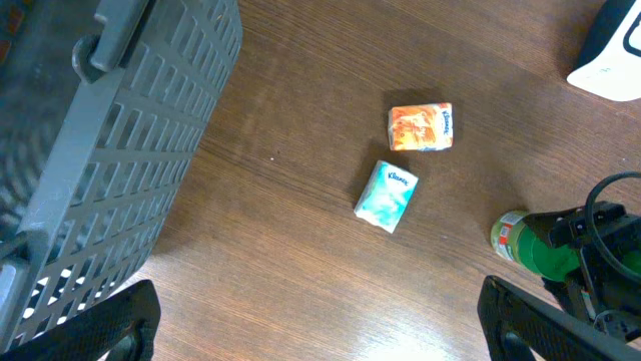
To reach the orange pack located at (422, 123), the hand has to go right.
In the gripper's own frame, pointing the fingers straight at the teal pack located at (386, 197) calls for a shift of 78 millimetres to the right and 117 millimetres down.
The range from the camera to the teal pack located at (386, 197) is 393 millimetres.
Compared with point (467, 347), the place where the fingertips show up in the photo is higher.
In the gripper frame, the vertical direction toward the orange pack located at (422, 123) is down.
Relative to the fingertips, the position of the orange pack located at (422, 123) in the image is higher.
